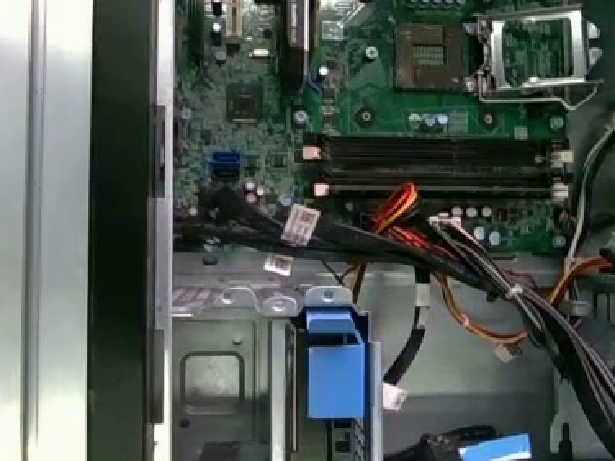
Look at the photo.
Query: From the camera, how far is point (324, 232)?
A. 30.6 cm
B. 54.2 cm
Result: A
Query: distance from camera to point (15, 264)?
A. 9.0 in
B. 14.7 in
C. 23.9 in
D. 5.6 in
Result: B
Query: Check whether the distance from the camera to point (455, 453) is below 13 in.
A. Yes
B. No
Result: A
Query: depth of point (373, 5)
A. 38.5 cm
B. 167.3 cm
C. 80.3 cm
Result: A
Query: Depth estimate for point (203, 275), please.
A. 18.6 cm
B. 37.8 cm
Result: B
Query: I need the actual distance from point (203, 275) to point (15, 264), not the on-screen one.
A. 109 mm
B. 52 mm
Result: A
